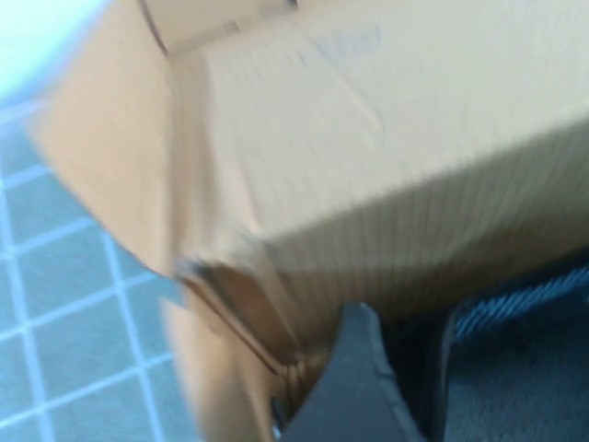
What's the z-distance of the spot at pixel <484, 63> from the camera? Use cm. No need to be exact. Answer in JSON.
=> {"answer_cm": 14}
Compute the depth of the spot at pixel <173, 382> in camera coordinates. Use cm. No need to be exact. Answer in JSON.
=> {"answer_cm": 25}
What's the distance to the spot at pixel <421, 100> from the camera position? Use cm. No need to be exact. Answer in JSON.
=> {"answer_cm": 14}
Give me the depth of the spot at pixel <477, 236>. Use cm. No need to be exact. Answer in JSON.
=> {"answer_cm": 16}
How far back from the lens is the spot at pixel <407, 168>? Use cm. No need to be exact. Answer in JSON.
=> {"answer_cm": 13}
